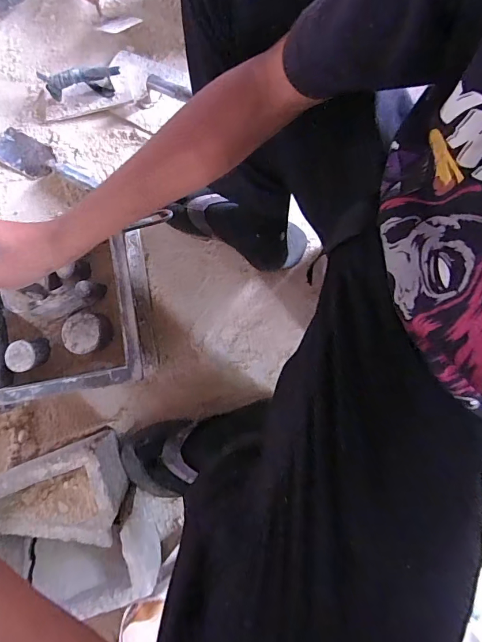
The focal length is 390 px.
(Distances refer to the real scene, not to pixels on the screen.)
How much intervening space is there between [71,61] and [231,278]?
21.65 inches

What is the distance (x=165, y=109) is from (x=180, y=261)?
0.990 ft

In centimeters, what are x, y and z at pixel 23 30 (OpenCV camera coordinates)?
(-46.6, -62.0, 66.0)

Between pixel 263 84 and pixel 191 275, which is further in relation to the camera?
pixel 191 275

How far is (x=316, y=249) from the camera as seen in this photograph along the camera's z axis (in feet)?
2.275

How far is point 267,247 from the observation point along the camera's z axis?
62.3 centimetres

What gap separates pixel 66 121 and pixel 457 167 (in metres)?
0.679

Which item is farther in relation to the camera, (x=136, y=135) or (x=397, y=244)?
(x=136, y=135)

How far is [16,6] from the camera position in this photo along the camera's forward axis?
2.123 ft

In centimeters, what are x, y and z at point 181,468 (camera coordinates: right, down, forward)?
(-9.8, 20.0, 61.7)

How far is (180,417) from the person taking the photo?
2.221 feet

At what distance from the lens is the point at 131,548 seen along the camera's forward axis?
1.926 feet

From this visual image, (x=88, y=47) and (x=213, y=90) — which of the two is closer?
(x=213, y=90)

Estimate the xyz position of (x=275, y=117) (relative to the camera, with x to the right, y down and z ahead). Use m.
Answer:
(0.030, -0.196, 0.342)

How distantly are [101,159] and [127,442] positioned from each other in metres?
0.499

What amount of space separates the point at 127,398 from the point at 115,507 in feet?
0.503

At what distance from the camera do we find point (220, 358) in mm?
691

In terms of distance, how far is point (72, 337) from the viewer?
54.5 cm

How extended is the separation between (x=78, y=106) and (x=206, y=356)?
52.8 cm

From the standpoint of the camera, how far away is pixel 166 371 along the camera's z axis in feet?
2.213

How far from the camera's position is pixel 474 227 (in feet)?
0.929
